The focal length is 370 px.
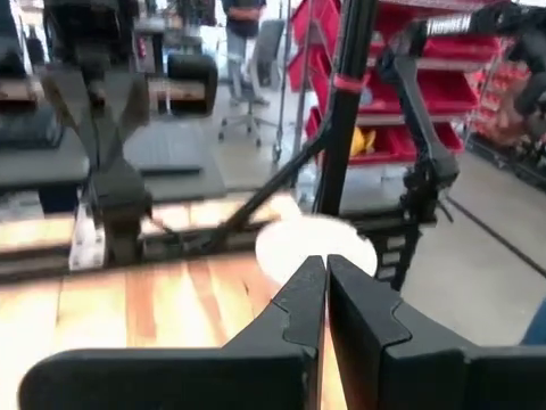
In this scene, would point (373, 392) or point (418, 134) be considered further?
point (418, 134)

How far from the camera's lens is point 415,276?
6.713 feet

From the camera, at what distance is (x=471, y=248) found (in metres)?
2.312

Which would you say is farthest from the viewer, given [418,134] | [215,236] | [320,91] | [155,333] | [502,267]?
[320,91]

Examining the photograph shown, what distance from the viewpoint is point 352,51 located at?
0.574m

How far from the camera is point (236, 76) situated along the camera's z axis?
3.621 metres

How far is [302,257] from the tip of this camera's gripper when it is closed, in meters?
0.500

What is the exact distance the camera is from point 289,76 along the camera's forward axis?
314.7cm

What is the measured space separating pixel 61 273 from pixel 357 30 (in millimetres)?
601

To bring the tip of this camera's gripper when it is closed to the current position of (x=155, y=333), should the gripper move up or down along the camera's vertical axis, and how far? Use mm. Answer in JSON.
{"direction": "down", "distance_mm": 157}

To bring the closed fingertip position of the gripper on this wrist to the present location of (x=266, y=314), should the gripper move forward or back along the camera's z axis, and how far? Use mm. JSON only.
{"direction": "back", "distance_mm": 41}

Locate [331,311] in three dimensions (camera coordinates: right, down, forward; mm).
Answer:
(15, 26, 91)

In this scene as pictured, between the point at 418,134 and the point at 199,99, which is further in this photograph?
the point at 418,134

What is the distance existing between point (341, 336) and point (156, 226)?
66.0 centimetres

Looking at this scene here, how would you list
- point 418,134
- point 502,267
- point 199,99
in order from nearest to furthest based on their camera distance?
1. point 199,99
2. point 418,134
3. point 502,267

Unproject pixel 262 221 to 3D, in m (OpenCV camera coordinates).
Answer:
(-0.021, 0.033, 0.747)

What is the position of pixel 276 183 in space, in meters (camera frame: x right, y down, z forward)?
(0.008, -0.036, 0.643)

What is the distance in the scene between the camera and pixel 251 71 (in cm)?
348.3

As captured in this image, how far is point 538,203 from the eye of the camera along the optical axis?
9.672 feet

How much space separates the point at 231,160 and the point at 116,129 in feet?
9.530

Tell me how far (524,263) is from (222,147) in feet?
8.217

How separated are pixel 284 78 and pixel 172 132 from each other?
7.403ft

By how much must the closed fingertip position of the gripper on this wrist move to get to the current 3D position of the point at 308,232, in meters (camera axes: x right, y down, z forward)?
(0.045, 0.027, 0.509)

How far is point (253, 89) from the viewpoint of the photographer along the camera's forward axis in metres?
3.624

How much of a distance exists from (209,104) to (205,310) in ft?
1.094

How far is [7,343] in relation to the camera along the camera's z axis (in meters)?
0.490

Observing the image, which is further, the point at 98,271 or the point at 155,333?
the point at 98,271
